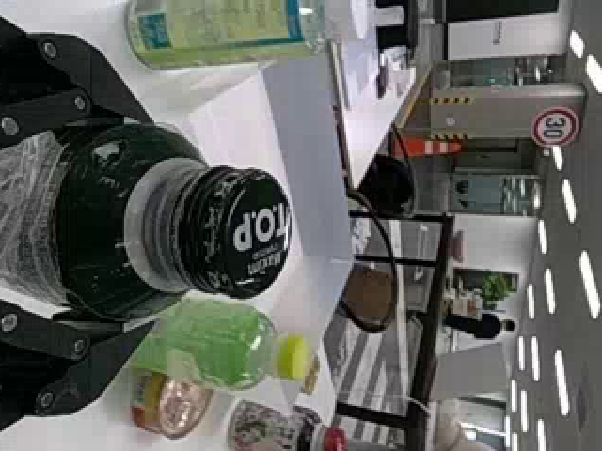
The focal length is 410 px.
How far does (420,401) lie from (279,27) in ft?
4.107

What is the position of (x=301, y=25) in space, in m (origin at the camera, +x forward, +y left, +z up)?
(0.264, -0.001, 0.131)

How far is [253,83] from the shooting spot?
1.590 feet

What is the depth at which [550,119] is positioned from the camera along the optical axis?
13.356 ft

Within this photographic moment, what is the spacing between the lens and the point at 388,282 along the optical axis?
1805mm

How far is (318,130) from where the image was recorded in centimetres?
51.7

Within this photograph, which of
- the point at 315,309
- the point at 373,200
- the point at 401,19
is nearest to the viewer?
the point at 315,309

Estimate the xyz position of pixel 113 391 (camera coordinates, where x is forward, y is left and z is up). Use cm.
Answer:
(32.9, 14.7, -13.2)

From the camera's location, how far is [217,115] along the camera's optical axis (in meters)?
0.429

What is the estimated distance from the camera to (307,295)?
0.564m

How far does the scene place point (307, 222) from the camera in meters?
0.609

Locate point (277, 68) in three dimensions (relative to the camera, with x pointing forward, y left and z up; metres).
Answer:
(0.488, 0.028, 0.188)

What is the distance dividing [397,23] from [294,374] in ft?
4.317

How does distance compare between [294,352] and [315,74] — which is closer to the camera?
[294,352]

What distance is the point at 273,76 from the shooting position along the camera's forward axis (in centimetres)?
49.6

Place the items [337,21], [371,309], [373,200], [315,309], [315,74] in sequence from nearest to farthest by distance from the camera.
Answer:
[337,21], [315,74], [315,309], [371,309], [373,200]

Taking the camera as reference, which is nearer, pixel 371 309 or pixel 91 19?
pixel 91 19

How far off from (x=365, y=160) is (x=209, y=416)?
105.1 cm

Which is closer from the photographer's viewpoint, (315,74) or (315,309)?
(315,74)

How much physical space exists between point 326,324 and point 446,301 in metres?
1.350

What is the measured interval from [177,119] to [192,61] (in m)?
0.084

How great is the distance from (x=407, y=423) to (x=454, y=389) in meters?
0.185

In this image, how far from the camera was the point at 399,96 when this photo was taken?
1.749 m
